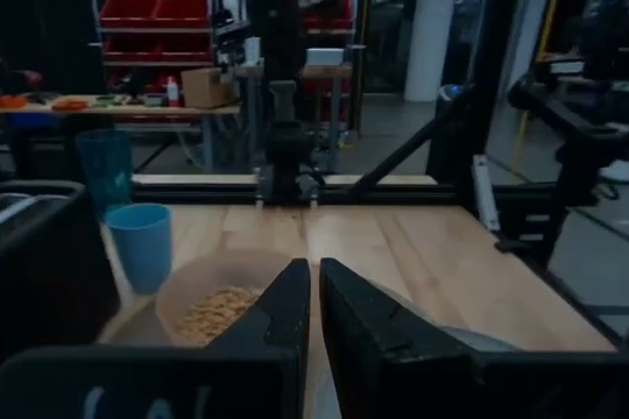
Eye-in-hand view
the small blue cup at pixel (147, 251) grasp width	6.5 cm
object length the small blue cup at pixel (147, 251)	11.9 cm
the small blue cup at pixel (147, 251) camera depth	46.6 cm
